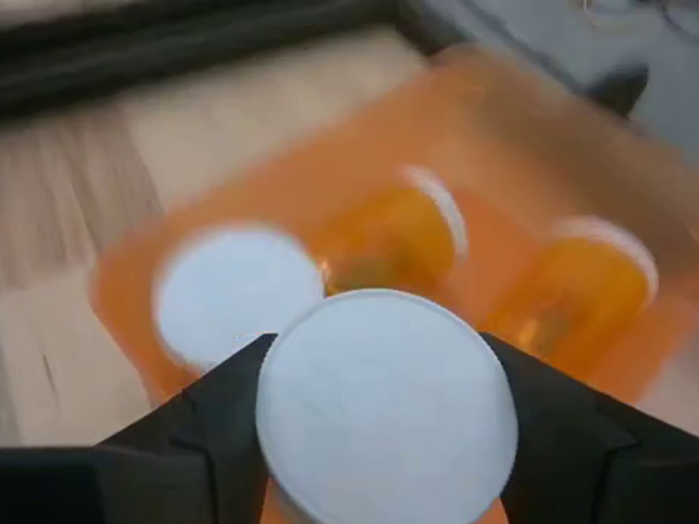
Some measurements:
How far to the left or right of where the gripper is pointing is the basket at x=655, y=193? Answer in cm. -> right: 16.3 cm
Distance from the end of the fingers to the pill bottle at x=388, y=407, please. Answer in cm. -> around 3.0 cm
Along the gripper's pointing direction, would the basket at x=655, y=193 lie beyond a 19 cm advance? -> no
